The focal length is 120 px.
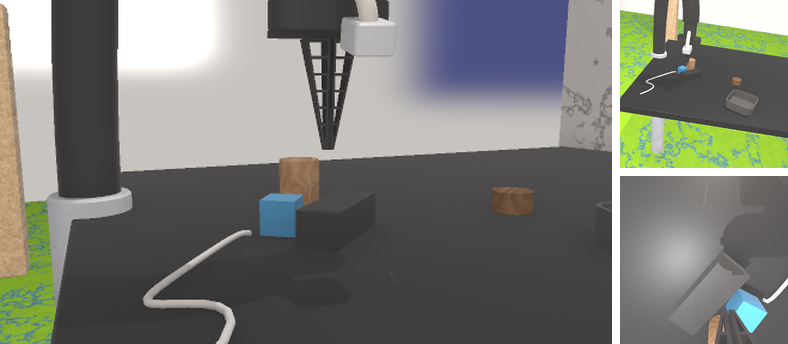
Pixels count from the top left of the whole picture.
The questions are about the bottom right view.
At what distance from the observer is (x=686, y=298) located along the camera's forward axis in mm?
144

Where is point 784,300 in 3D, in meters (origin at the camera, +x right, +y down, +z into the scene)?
(0.118, 0.058, 0.170)

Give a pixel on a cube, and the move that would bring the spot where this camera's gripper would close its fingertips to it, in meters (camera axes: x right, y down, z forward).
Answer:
(747, 309), offset (0.034, 0.020, 0.054)

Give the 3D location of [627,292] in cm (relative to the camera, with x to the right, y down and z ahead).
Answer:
(-11.2, 4.8, 18.5)

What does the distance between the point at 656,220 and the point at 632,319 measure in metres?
0.159

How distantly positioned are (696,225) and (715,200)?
0.037 m

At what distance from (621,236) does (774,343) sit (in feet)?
0.915

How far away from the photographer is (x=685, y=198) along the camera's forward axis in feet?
0.479

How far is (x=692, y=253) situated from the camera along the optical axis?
162 millimetres

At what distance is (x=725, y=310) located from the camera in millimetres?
84

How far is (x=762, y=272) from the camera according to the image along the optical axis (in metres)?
0.162

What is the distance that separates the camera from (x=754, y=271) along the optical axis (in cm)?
16.3

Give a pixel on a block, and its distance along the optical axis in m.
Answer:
[708, 293], 0.140 m

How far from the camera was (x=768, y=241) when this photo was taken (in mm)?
151

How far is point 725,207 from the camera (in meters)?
0.145
